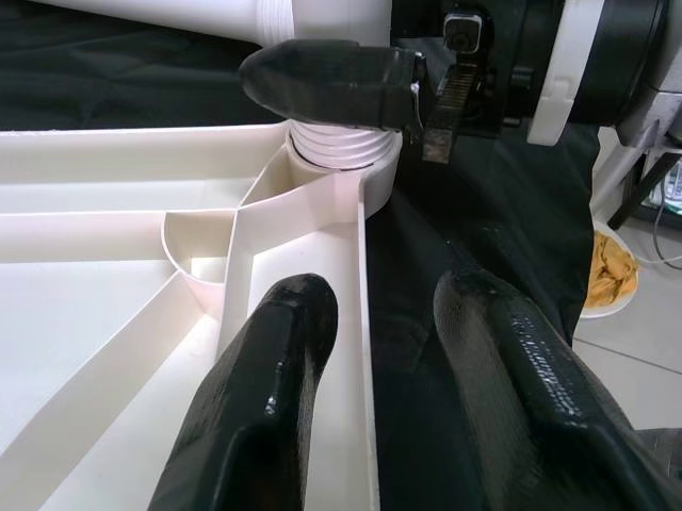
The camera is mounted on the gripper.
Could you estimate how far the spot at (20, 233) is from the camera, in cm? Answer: 17.5 centimeters
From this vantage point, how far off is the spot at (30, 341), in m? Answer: 0.164 meters
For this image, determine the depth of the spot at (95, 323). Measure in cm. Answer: 16.8 centimeters
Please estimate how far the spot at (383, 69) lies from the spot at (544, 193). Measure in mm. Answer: 132 millimeters
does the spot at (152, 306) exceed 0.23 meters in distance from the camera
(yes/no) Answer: no
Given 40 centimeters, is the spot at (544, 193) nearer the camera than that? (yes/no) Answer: yes
